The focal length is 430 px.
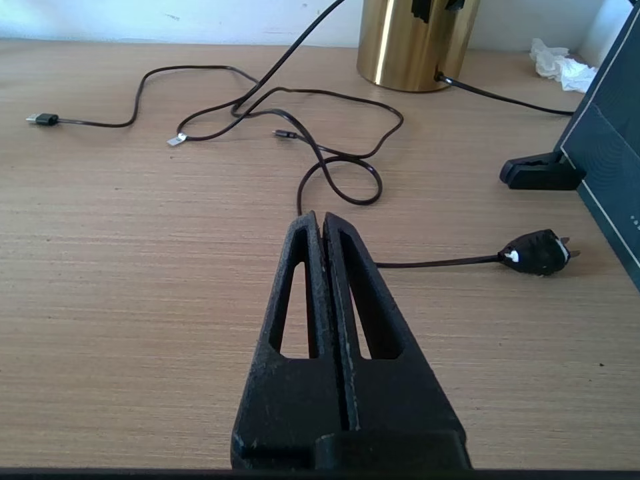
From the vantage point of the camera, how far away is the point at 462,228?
0.348 meters

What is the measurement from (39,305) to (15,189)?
5.28 inches

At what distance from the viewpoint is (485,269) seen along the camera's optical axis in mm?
320

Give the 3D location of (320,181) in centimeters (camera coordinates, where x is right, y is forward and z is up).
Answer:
(0.0, 37.2, 5.1)

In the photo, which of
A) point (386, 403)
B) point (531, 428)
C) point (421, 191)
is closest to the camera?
point (386, 403)

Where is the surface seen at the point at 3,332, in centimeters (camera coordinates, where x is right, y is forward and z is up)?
(-20.0, 25.3, -5.8)

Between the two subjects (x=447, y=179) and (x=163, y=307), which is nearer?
(x=163, y=307)

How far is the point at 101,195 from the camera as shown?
1.123 feet

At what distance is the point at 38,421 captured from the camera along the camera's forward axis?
0.719ft

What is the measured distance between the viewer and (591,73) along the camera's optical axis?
1.581ft

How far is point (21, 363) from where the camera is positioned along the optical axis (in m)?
0.241

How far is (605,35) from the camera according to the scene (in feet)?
1.709

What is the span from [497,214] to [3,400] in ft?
1.201

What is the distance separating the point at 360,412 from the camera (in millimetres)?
71

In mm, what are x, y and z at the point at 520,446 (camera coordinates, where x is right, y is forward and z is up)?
(107, 236, -110)

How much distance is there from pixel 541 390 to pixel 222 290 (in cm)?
20.4

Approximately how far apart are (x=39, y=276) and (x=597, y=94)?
1.488 feet

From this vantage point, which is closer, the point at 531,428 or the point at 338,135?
the point at 531,428

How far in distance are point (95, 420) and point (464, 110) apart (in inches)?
17.03

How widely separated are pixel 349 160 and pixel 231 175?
10.7 centimetres

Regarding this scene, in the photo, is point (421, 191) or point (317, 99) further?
point (317, 99)

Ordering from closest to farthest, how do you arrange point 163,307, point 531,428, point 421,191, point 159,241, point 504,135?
point 531,428
point 163,307
point 159,241
point 421,191
point 504,135

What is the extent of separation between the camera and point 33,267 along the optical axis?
0.945 feet
